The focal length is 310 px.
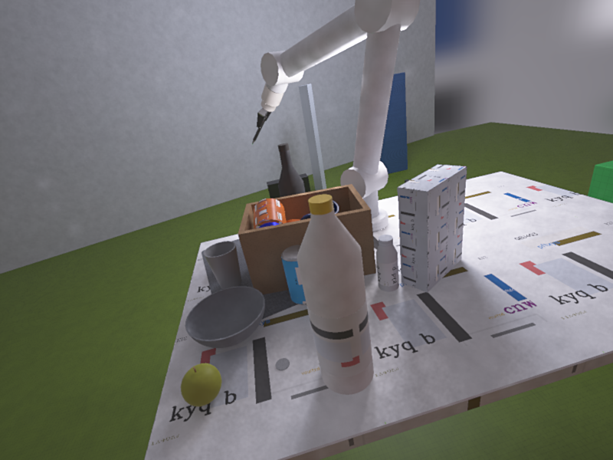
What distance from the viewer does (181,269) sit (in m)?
2.546

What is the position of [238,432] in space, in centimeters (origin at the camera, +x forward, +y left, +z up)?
(45.3, 10.1, -29.9)

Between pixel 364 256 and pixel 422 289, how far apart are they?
146mm

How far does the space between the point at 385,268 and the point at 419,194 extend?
6.97 inches

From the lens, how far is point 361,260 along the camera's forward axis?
0.406 metres

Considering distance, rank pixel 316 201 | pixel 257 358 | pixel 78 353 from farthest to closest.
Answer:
pixel 78 353 → pixel 257 358 → pixel 316 201

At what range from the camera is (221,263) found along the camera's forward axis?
74.6cm

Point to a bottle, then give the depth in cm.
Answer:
[336,300], 39.8 cm

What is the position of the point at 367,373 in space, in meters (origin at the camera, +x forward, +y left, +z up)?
(0.474, -0.095, -0.223)

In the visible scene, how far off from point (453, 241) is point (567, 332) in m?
0.251

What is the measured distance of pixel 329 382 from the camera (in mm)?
482

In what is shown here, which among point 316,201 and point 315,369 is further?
point 315,369

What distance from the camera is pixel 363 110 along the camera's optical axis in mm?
793

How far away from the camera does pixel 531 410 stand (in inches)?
44.09

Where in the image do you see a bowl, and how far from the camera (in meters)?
[226, 317], 0.682 meters

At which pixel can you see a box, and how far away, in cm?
(431, 225), 59.8 cm

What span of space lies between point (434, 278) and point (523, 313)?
0.541ft

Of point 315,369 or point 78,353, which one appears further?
point 78,353

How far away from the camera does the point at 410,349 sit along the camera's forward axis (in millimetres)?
532

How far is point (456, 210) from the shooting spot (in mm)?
659
